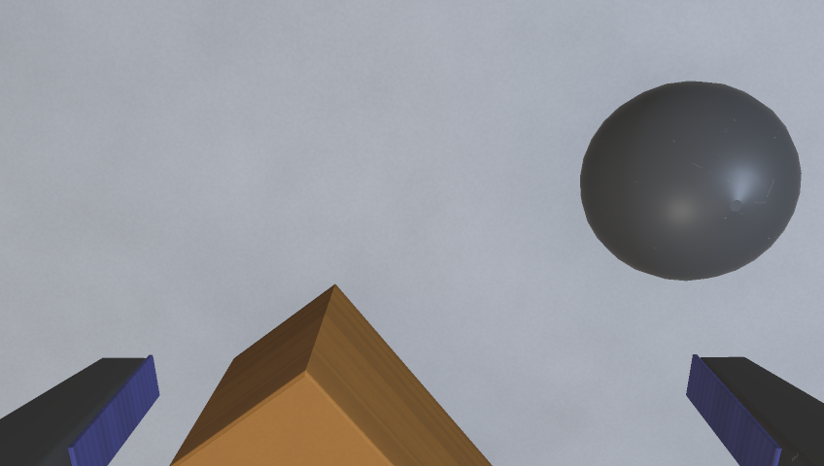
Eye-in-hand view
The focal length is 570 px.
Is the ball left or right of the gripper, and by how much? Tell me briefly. Roughly 49 mm right for the ball.
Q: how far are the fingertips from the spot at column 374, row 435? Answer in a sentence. I estimate 42 mm.
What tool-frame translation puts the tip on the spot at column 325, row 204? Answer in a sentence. The fingertips need to go 25 mm left, 6 mm up and 70 mm forward.
